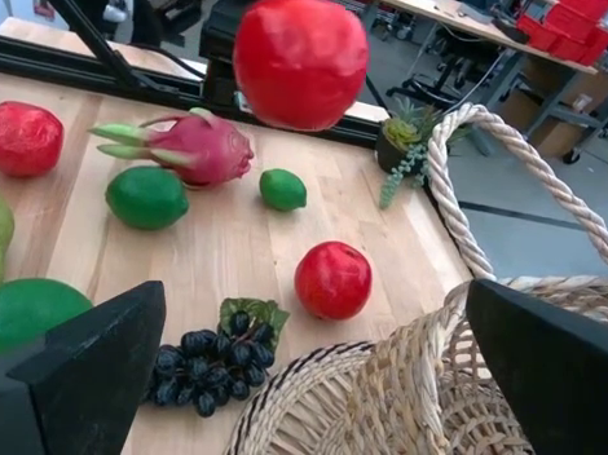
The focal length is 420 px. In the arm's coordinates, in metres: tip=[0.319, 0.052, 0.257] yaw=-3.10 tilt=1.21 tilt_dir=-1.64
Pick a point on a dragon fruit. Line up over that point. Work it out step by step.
Dragon fruit: at (188, 148)
Going straight down, the gripper lands: below the picture
Offset right in the picture ≈ -0.058 m
Offset up in the picture ≈ 0.351 m
Picture right, in the arm's axes = (cos(yaw), sin(yaw)) = (cos(-3.10), sin(-3.10)) = (-0.999, -0.042)
Picture up, in the arm's axes = (-sin(yaw), cos(yaw)) = (0.042, -0.999)
Move = offset right · picture right + offset up · picture up = -0.058 · (-0.999, -0.042) + 0.351 · (0.042, -0.999) = (0.073, -0.348) m
Goal = tip + move = (0.319, 0.052) + (0.073, -0.348) = (0.392, -0.296) m
Length of the move = √(0.073² + (-0.348)²) = 0.356 m
Lined up before moving (within 0.02 m)? 0.356 ≥ 0.02, so no
